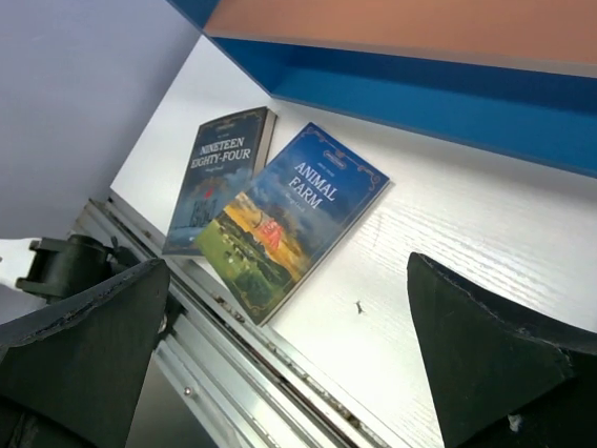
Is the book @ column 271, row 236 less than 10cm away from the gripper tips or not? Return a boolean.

False

